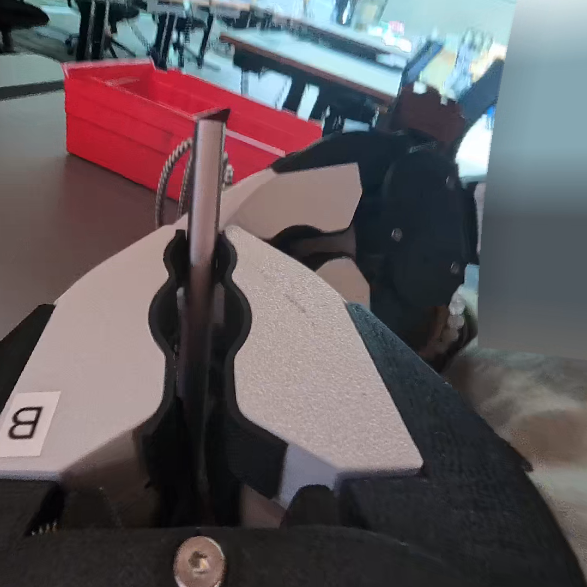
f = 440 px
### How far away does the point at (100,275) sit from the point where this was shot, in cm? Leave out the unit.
9.6

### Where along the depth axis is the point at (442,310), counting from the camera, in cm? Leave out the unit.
28.6

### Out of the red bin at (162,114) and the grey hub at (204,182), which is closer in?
grey hub

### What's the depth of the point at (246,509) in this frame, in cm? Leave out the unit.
13.3

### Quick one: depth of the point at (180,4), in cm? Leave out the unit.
348.1

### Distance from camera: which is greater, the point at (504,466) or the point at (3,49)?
point at (3,49)

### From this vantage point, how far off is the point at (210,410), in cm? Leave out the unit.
12.7

